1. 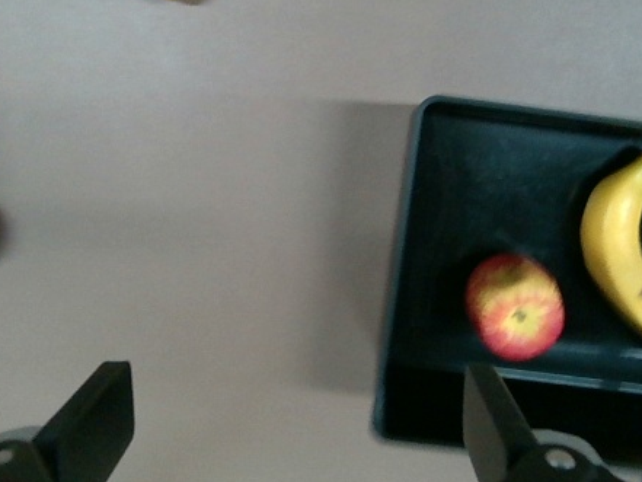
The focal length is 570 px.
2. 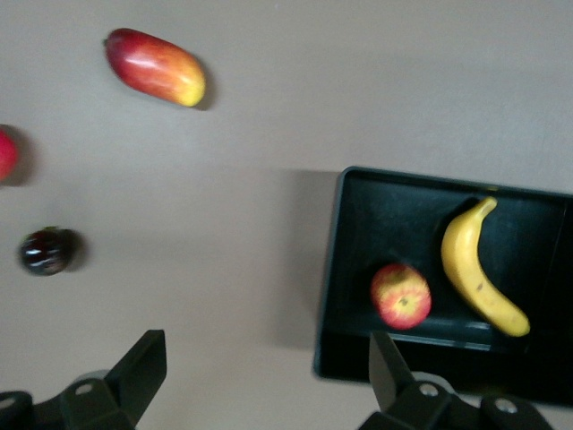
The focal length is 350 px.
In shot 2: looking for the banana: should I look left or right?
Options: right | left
right

